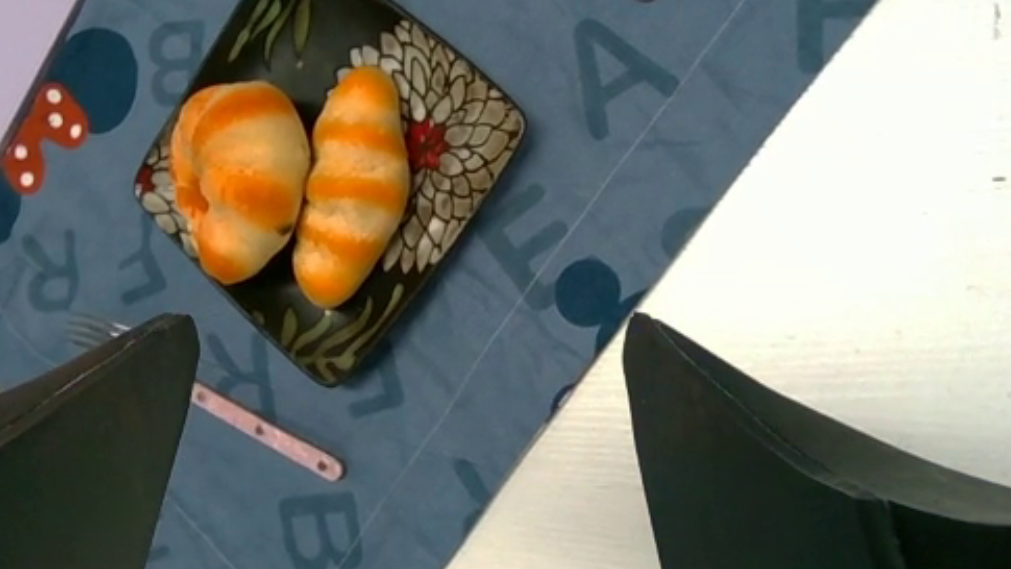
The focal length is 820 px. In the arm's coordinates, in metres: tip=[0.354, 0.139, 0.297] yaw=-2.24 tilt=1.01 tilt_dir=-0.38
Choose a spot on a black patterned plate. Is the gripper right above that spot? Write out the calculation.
Black patterned plate: at (309, 19)
Going straight down, the gripper lands at: (664, 309)
Offset right in the image ~ -0.196 m
Offset up in the image ~ 0.164 m
Image right, in the arm's axes = (cos(yaw), sin(yaw)) = (cos(-2.24), sin(-2.24)) = (-0.620, -0.784)
Image up, in the arm's axes = (-sin(yaw), cos(yaw)) = (0.784, -0.620)
Move = offset right * image right + offset up * image up = -0.196 * (-0.620, -0.784) + 0.164 * (0.784, -0.620) = (0.250, 0.052) m
New position = tip + move = (0.354, 0.139) + (0.250, 0.052) = (0.604, 0.191) m
Distance to move = sqrt(0.250**2 + 0.052**2) = 0.255 m
Lined up (within 0.02 m)? 0.255 >= 0.02, so no
